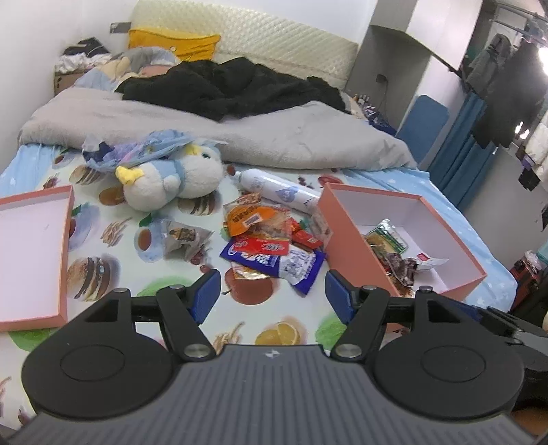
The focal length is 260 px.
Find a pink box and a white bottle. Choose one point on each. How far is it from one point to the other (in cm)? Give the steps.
Pink box: pixel (421, 229), depth ≈ 64.3 cm
White bottle: pixel (273, 187), depth ≈ 60.0 cm
Gap in the image plane ≈ 43.3 cm
Depth gap = 64.3 - 60.0 = 4.3 cm
Distance = √(gap in the image plane² + depth gap²) = √(43.3² + 4.3²) = 43.5 cm
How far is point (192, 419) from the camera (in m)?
0.037
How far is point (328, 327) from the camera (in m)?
0.398
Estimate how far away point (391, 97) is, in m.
1.997
